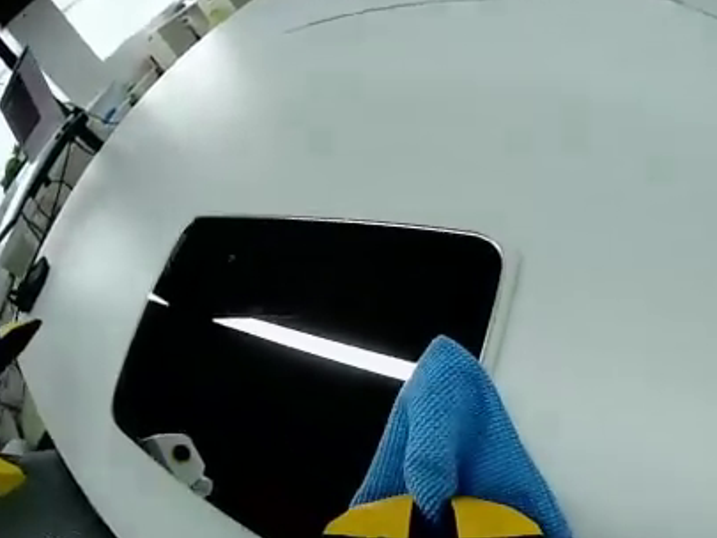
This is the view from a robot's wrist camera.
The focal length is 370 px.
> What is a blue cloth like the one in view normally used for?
Wiping and cleaning surfaces
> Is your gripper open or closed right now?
Closed, pinching something
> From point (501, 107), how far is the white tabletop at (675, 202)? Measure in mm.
My estimate is 115 mm.
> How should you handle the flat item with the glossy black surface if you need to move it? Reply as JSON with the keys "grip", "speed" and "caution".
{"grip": "hold it gently by its edges", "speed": "slow", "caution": "avoid scratching, pressing hard on or dropping the glossy surface"}
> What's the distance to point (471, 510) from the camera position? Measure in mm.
It's roughly 78 mm from the lens.
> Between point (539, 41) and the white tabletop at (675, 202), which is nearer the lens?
the white tabletop at (675, 202)
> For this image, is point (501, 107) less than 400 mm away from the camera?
yes
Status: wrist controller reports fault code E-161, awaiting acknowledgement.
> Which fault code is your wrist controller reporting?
The wrist controller is reporting fault code E-161.
